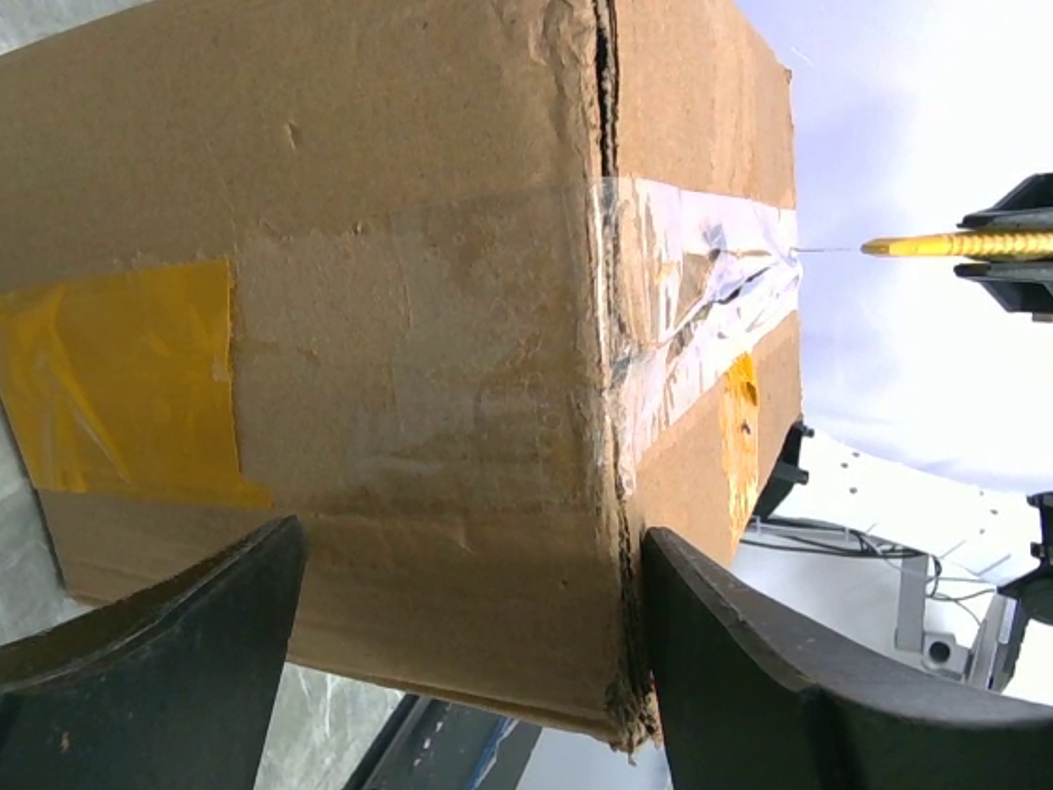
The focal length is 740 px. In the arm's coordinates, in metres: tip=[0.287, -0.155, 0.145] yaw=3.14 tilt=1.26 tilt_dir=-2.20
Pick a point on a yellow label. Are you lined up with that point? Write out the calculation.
Yellow label: pixel (110, 363)
Where the gripper would land if lowered straight down: (57, 507)
Error right in the image ≈ -0.022 m (measured parallel to the ground, though from here the point appears right of the landing spot)
Error up in the image ≈ 0.038 m
Image right, in the arm's axes = (cos(yaw), sin(yaw)) = (cos(3.14), sin(3.14)) = (-1.000, 0.002)
Image up, in the arm's axes = (-sin(yaw), cos(yaw)) = (-0.002, -1.000)
Move = error right * image right + error up * image up = -0.022 * (-1.000, 0.002) + 0.038 * (-0.002, -1.000) = (0.022, -0.038) m
Goal = tip + move = (0.287, -0.155) + (0.022, -0.038) = (0.309, -0.193) m
Distance to move = sqrt(0.022^2 + (-0.038)^2) = 0.044 m
Lined up (within 0.02 m)? 0.044 >= 0.02, so no
